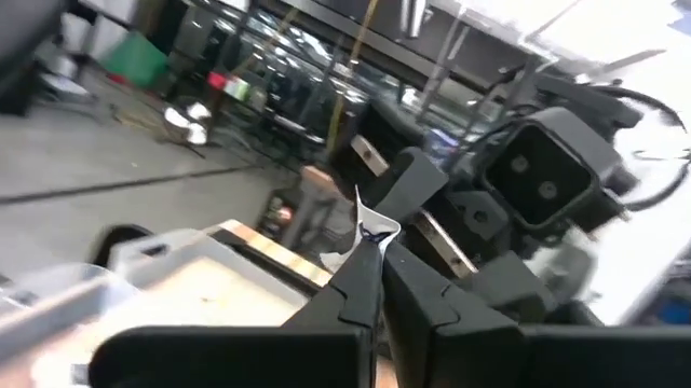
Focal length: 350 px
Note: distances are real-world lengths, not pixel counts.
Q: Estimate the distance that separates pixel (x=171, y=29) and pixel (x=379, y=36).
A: 2.70 m
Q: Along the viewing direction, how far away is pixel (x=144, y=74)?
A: 4.55 m
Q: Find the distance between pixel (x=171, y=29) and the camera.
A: 4.49 m
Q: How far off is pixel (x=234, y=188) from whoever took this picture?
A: 3.70 m
